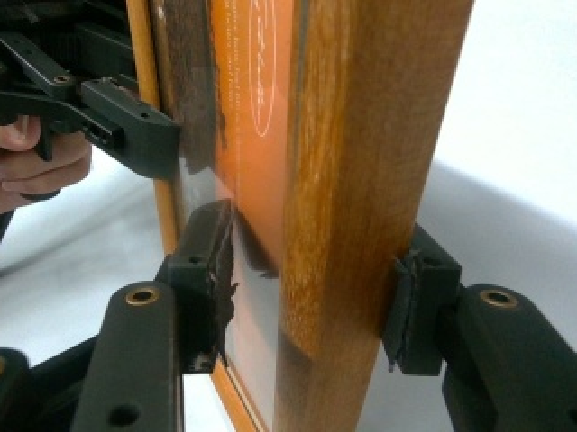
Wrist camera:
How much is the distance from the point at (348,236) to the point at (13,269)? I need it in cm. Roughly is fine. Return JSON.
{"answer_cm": 36}

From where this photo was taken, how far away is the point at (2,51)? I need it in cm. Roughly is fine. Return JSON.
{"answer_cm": 14}

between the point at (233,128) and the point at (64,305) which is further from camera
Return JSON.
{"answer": "point at (64,305)"}

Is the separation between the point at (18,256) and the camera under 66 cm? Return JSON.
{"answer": true}

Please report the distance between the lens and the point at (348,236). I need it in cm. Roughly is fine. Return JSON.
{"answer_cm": 7}

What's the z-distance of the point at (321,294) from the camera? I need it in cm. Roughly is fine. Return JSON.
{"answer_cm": 7}

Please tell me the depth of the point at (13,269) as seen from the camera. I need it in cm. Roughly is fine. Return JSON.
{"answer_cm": 32}

